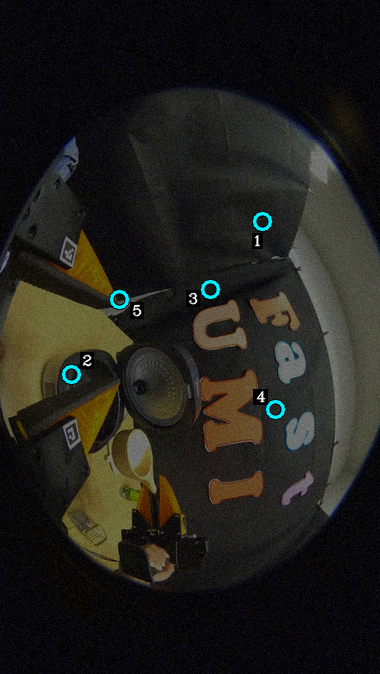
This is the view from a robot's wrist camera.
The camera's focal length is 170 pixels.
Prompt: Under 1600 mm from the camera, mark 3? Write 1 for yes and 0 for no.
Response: 1

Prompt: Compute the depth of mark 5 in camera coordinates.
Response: 1170 mm.

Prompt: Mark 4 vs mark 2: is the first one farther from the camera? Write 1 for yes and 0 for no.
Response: 1

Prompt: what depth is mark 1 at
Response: 716 mm.

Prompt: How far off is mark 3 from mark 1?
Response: 597 mm.

